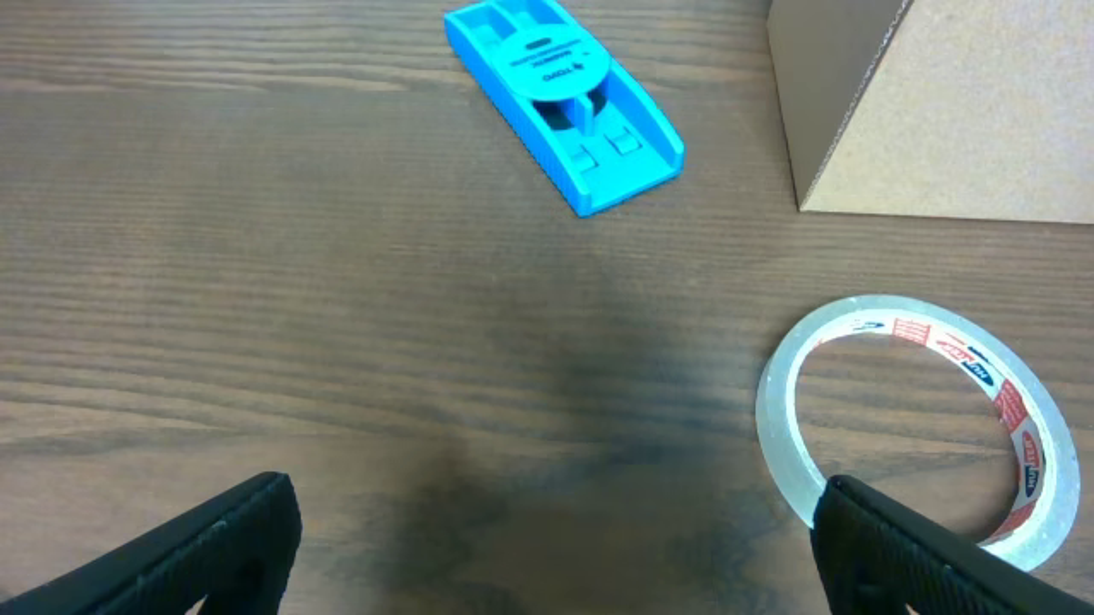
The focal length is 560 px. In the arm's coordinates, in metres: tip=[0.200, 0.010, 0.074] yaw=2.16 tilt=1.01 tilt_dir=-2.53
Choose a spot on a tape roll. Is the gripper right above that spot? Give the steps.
Tape roll: pixel (1028, 538)
Going straight down, the gripper lands at: (556, 565)
Error right in the image: about 0.134 m
Error up in the image: about 0.006 m
Image right, in the arm's axes = (cos(yaw), sin(yaw)) = (cos(2.16), sin(2.16)) = (-0.556, 0.831)
Image up, in the arm's axes = (-sin(yaw), cos(yaw)) = (-0.831, -0.556)
Move = error right * image right + error up * image up = 0.134 * (-0.556, 0.831) + 0.006 * (-0.831, -0.556) = (-0.079, 0.108) m
Goal = tip + move = (0.200, 0.010) + (-0.079, 0.108) = (0.121, 0.118) m
Distance to move = sqrt((-0.079)^2 + 0.108^2) = 0.134 m
Lined up (within 0.02 m)? 0.134 >= 0.02, so no
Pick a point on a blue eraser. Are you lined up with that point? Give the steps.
Blue eraser: pixel (590, 125)
Going straight down, the gripper lands at: (556, 565)
Error right in the image: about 0.014 m
Error up in the image: about 0.174 m
Image right, in the arm's axes = (cos(yaw), sin(yaw)) = (cos(2.16), sin(2.16)) = (-0.556, 0.831)
Image up, in the arm's axes = (-sin(yaw), cos(yaw)) = (-0.831, -0.556)
Move = error right * image right + error up * image up = 0.014 * (-0.556, 0.831) + 0.174 * (-0.831, -0.556) = (-0.152, -0.085) m
Goal = tip + move = (0.200, 0.010) + (-0.152, -0.085) = (0.048, -0.075) m
Distance to move = sqrt((-0.152)^2 + (-0.085)^2) = 0.174 m
Lined up (within 0.02 m)? 0.174 >= 0.02, so no
